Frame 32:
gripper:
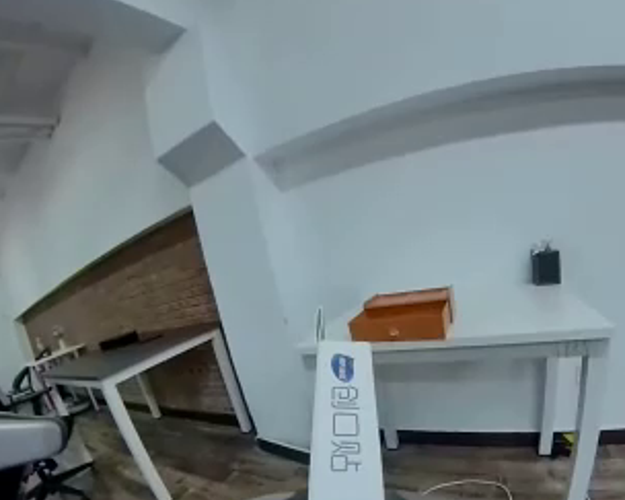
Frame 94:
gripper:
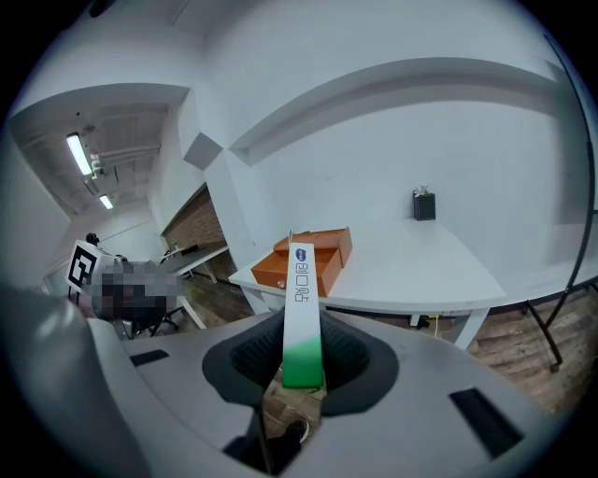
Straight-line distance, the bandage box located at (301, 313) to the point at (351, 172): 0.88 m.
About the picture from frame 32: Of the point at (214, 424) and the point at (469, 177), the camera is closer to the point at (469, 177).
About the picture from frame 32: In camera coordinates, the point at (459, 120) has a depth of 1.27 m.
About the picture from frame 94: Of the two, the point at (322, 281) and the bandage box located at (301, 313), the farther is the point at (322, 281).
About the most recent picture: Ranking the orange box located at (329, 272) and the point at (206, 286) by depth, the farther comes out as the point at (206, 286).
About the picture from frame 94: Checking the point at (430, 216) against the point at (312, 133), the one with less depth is the point at (430, 216).
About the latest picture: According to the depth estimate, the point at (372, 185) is 0.75 m from the camera.
